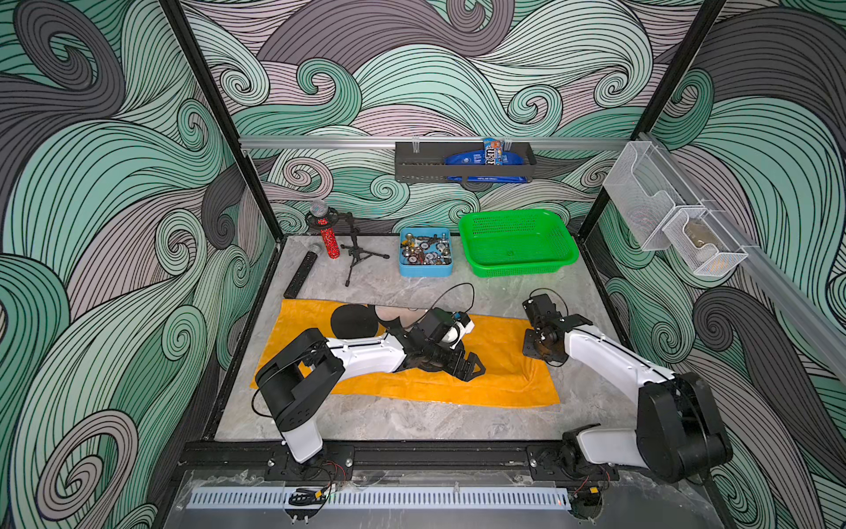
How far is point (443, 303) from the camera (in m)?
1.038
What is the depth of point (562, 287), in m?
1.085
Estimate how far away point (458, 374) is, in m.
0.750
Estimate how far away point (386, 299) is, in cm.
104.7
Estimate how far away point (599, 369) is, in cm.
55.0
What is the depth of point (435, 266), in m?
1.109
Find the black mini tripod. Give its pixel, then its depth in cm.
(357, 253), 109.3 cm
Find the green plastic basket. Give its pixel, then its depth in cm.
(536, 243), 120.5 cm
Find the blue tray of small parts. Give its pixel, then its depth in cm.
(427, 252), 117.6 cm
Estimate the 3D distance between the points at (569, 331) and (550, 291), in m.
0.143
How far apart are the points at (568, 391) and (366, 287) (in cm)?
67.2
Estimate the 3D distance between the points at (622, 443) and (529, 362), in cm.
35.3
